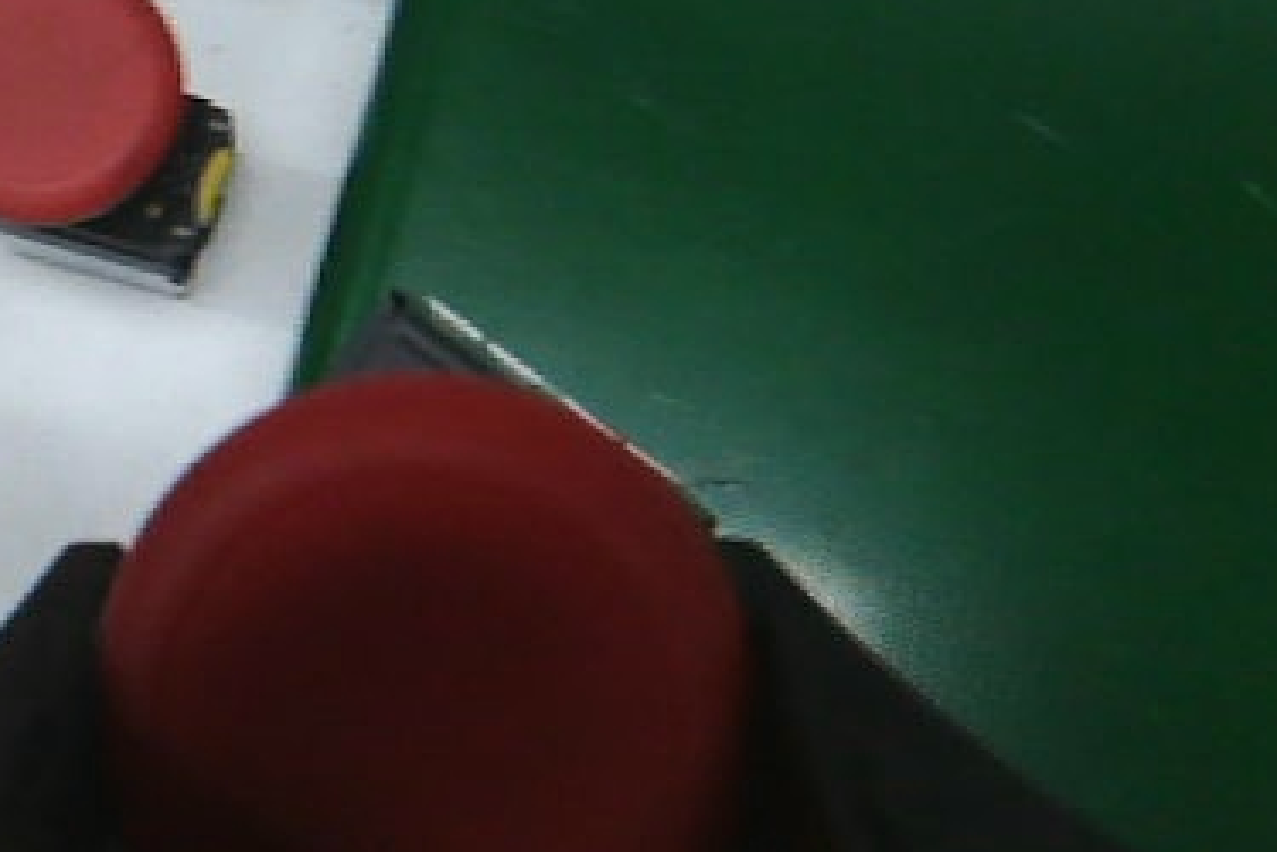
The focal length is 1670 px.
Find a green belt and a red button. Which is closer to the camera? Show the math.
Green belt: at (941, 311), depth ~ 22.9 cm
Red button: at (427, 703), depth ~ 9.7 cm
Depths: 9.7 < 22.9
Closer: red button
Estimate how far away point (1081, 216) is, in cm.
23.2
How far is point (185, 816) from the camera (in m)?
0.098
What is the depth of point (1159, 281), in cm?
23.0
